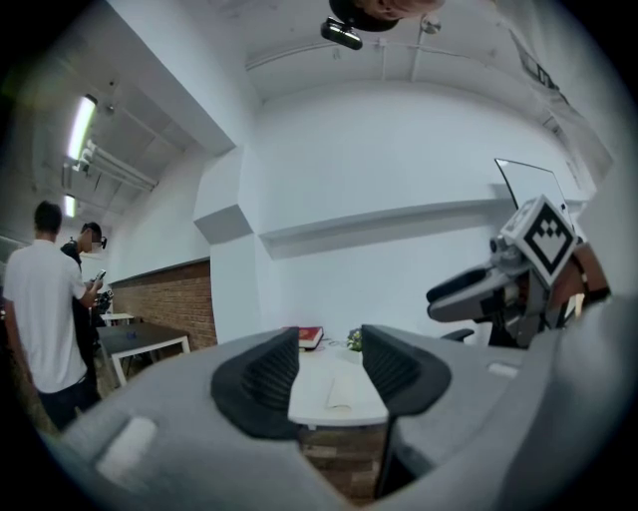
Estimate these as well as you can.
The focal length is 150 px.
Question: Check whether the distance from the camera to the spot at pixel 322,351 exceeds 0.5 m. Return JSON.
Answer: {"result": true}

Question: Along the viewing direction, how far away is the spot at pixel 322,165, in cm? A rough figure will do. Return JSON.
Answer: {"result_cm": 86}

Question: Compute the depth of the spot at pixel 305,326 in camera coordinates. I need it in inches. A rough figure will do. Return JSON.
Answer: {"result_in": 36}

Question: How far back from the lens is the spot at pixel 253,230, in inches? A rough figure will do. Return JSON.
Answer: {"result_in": 34}

